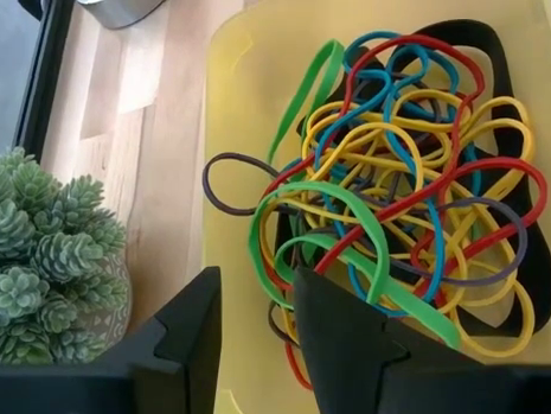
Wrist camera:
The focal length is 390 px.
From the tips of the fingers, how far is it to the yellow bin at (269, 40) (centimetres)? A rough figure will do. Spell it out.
fourteen centimetres
